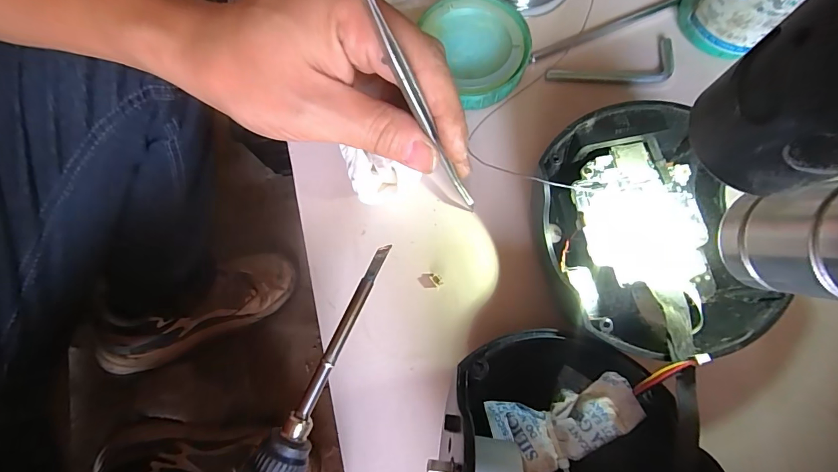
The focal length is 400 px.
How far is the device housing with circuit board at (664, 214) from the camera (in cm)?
18.4
